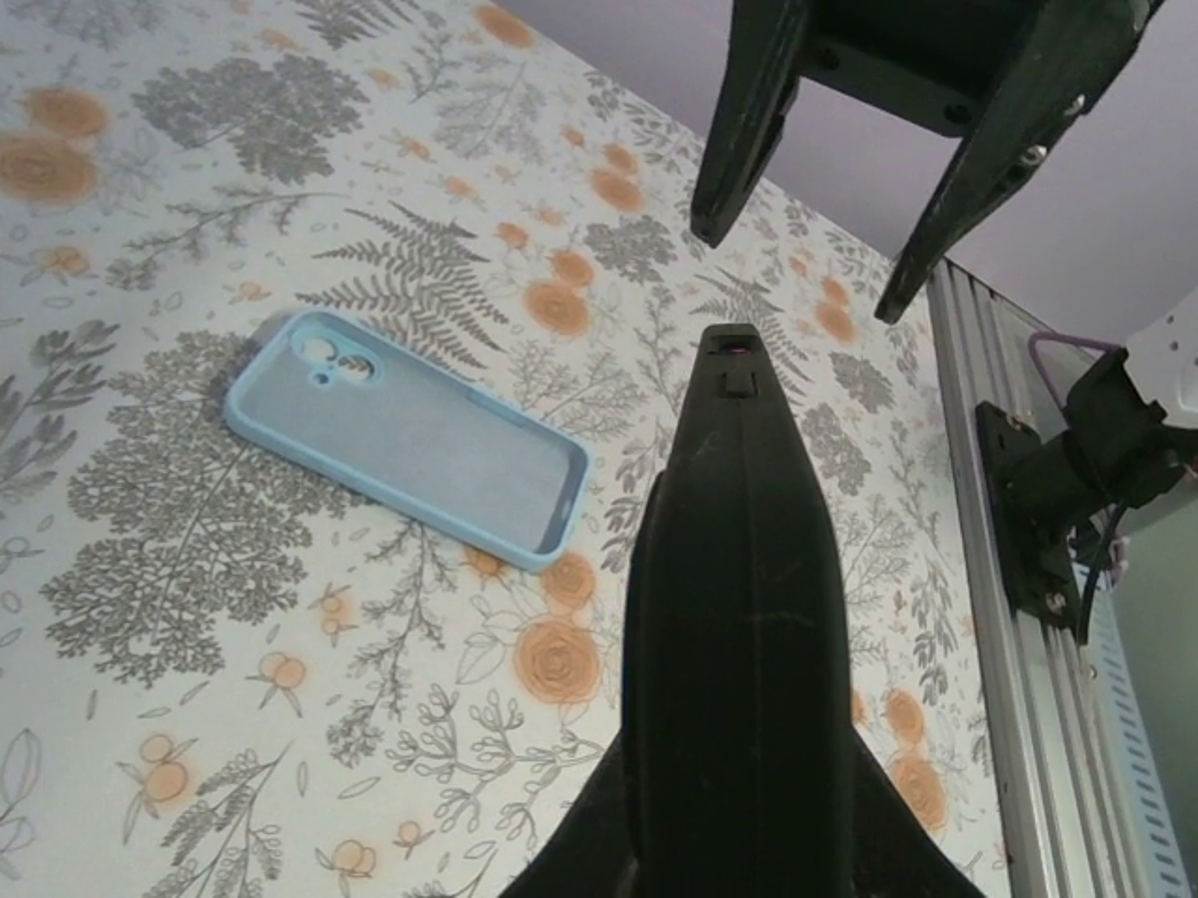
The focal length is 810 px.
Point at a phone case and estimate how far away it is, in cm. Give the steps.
Location: (345, 403)
Opposite edges: (253, 358), (578, 512)
Span in the image = sqrt((578 - 253)**2 + (512 - 358)**2) = 360 px
Actual span ~ 15.4 cm
Depth = focal length * actual span / span in the image = 810 * 15.4 / 360 = 34.6 cm
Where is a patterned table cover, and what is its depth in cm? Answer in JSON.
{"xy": [268, 700], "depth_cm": 27.9}
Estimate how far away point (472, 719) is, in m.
0.314
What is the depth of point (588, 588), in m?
0.377
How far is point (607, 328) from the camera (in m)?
0.488
